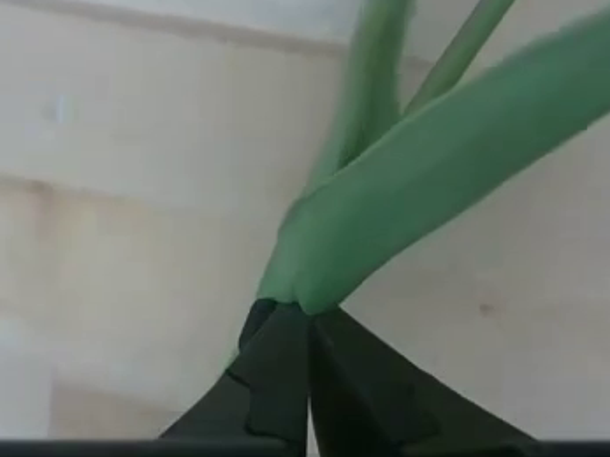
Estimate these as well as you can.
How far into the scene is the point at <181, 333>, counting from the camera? 137 mm
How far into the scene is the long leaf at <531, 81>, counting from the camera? 94 mm
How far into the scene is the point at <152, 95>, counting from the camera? 126 mm
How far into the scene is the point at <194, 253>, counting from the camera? 133 mm
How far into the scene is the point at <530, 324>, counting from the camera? 129 mm
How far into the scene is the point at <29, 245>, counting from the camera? 137 mm
